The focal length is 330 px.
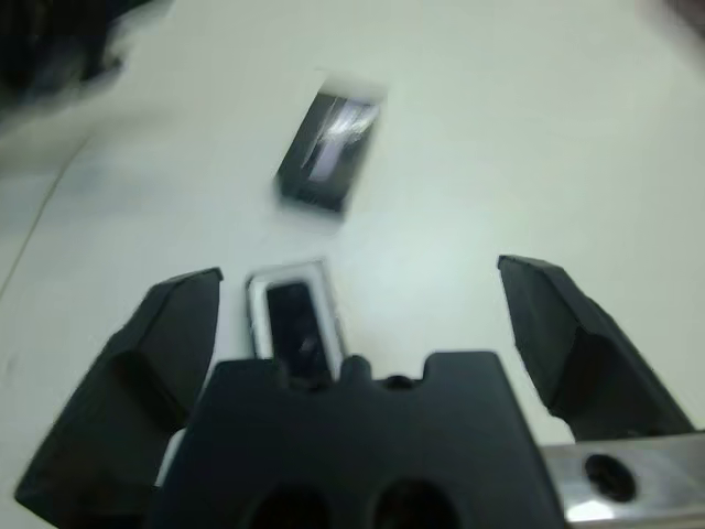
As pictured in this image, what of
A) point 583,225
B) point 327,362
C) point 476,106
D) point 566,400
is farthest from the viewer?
point 476,106

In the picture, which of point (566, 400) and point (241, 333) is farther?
point (241, 333)

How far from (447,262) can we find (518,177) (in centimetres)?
11.5

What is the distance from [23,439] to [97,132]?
8.88 inches

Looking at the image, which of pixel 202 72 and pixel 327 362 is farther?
pixel 202 72

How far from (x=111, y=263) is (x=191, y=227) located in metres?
0.05

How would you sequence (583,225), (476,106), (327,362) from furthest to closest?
(476,106), (583,225), (327,362)

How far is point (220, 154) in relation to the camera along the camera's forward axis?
0.856 feet

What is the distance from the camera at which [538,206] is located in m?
0.27

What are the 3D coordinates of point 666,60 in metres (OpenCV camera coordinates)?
(0.394, -0.290, 0.405)

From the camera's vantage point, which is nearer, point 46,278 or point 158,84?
point 46,278

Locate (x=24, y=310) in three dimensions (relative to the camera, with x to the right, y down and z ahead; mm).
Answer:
(-205, 17, 192)

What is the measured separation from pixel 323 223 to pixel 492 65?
27.8 centimetres

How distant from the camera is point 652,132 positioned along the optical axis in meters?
0.33

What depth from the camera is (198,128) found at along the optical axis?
0.27 m

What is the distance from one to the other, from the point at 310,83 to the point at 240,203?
153 millimetres

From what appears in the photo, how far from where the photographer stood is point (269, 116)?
28.6cm

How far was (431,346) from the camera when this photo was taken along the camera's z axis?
20.9cm

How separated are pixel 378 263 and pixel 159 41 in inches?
12.55

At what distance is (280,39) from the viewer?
0.34 m

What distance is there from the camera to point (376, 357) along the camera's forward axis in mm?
202

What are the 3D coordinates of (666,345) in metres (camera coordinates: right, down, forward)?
(0.212, 0.044, 0.225)

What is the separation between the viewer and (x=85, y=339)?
188 millimetres
